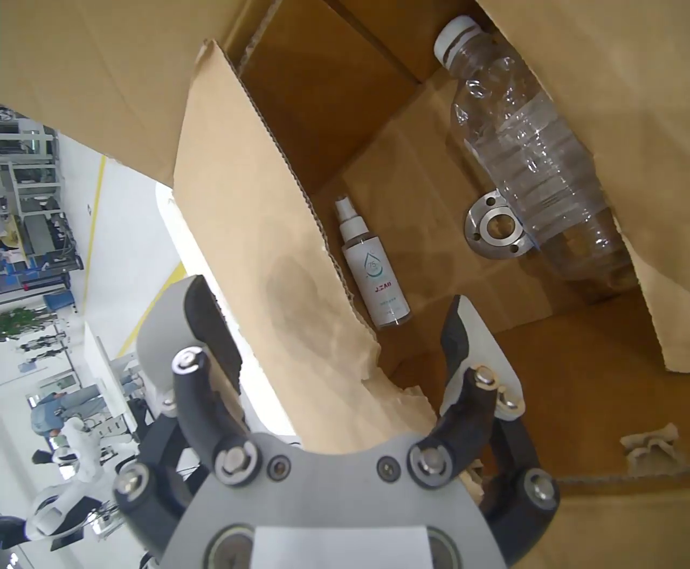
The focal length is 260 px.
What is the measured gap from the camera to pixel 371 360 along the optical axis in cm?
11.6

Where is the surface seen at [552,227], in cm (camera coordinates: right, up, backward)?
(14.3, 4.0, -16.4)

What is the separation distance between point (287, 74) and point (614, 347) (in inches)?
10.15

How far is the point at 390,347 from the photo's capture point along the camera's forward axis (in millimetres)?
305

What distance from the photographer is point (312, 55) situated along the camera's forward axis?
5.62 inches

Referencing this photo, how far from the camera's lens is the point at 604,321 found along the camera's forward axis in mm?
166

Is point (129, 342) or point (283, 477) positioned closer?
point (283, 477)

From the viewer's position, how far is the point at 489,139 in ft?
0.562

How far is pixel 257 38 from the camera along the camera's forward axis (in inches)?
4.81

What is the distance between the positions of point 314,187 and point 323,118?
3.70 inches

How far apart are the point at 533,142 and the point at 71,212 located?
4826mm

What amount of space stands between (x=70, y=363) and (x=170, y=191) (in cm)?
642.3

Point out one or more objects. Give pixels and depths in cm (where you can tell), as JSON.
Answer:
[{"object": "small spray bottle", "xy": [374, 271], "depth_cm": 25.8}, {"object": "clear water bottle", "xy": [520, 160]}, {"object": "round metal flange", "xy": [497, 229], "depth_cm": 20.9}]

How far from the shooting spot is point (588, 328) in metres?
0.171

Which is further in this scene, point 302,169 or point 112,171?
point 112,171

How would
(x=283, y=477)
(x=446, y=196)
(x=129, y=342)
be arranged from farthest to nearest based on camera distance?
(x=129, y=342)
(x=446, y=196)
(x=283, y=477)

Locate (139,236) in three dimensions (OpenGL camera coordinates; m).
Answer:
(-1.711, 0.444, -2.168)

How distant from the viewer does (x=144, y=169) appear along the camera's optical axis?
0.188 m
